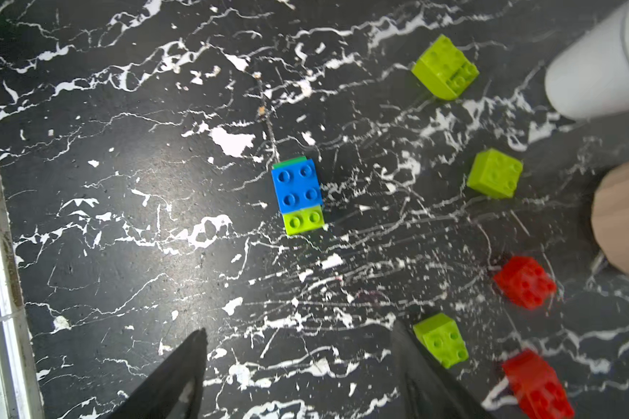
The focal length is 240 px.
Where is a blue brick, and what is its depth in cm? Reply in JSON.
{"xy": [295, 182], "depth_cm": 17.7}
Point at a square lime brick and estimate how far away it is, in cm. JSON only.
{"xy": [436, 330], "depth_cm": 21.5}
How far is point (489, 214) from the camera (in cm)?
24.0
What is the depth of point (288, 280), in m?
0.23
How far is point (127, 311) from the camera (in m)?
0.22
